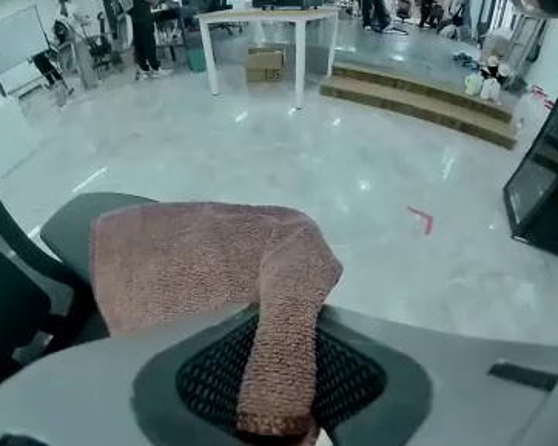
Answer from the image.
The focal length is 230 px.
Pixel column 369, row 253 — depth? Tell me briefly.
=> It's 3.3 ft away.
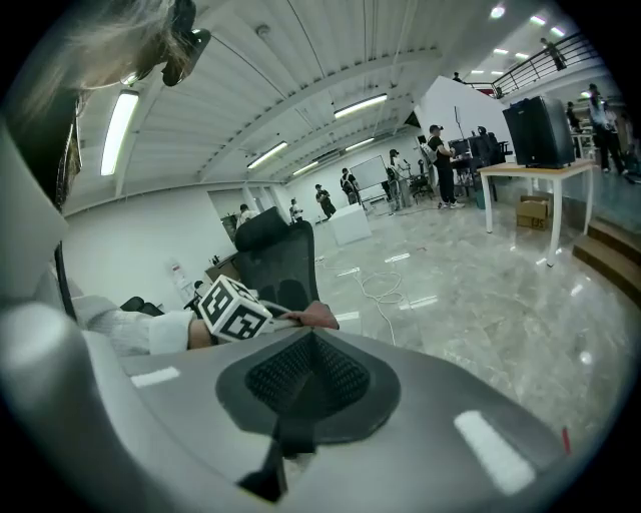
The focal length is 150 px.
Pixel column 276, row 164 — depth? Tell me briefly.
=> It's 15.7 ft away.
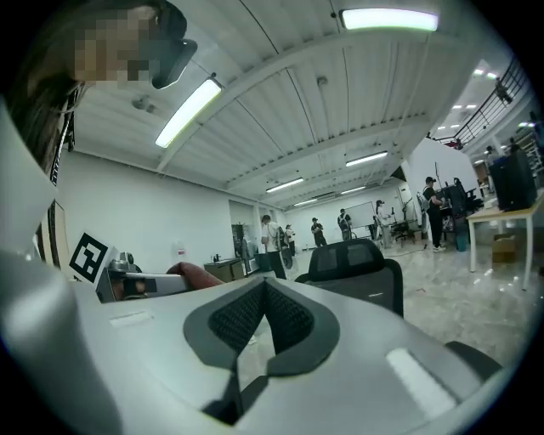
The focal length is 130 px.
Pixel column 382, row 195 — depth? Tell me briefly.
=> It's 14.3 ft away.
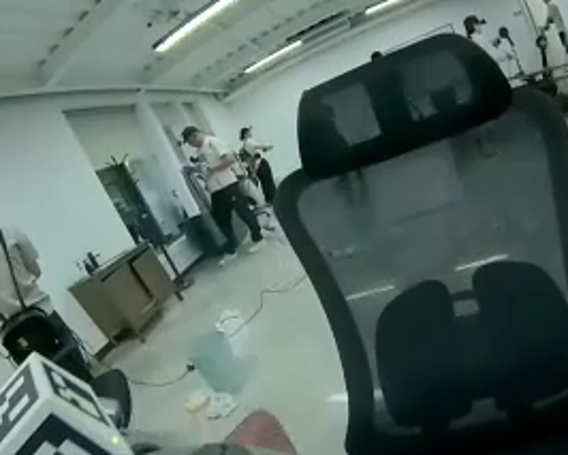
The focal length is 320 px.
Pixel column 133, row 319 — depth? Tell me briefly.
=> It's 8.9 ft away.
